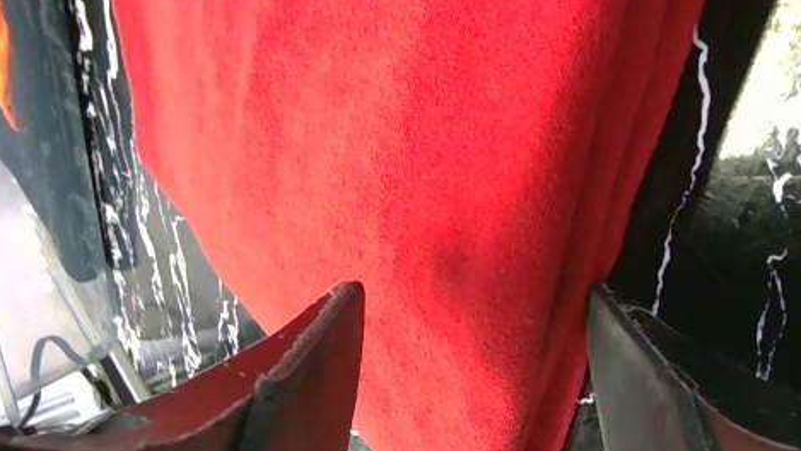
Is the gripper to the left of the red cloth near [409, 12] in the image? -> no
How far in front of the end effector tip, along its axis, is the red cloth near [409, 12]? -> 45 millimeters
